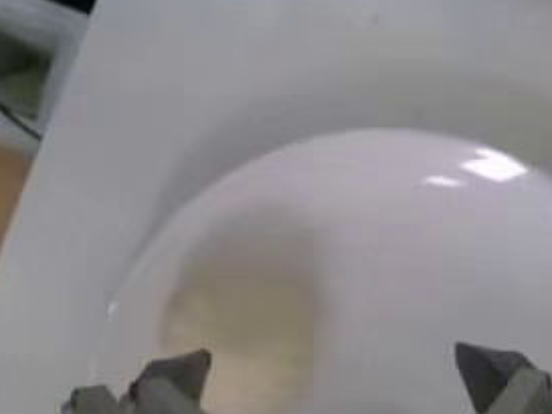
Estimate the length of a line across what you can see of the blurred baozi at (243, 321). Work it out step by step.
Physical size: about 8.4 cm
Edge pixels: (162, 321), (318, 321)
Size in pixels = 318 - 162 = 156 px
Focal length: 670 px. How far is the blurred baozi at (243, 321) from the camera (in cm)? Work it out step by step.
Distance = focal length * physical size / size in pixels = 670 * 8.4 / 156 = 36.1 cm
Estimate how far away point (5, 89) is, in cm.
107.9
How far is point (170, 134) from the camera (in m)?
0.383
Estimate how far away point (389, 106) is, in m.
0.377
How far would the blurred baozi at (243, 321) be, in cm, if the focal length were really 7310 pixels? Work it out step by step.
Distance = focal length * physical size / size in pixels = 7310 * 8.4 / 156 = 393.6 cm
